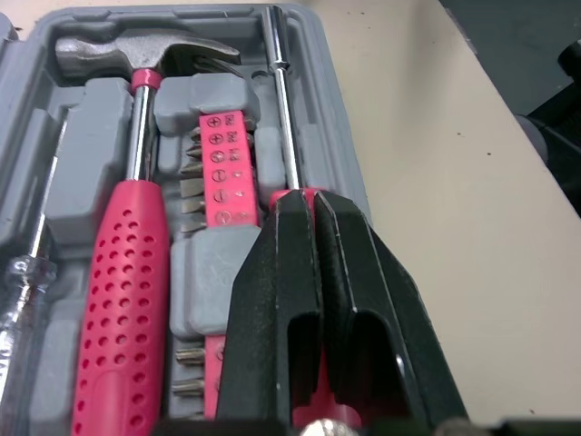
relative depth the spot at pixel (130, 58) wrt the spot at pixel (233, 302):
8.3 centimeters
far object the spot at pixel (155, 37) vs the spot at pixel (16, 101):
the spot at pixel (155, 37)
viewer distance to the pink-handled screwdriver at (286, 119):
12.9 centimeters
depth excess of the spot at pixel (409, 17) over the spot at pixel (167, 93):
6.2 centimeters
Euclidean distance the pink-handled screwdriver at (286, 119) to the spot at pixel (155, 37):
7.0 centimeters
